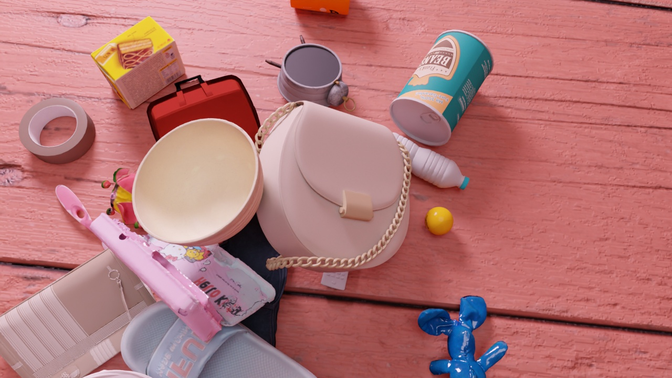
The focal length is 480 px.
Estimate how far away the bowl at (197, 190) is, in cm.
55.4
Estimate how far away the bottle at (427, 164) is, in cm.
71.3
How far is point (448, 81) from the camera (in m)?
0.676
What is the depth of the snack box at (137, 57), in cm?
71.7
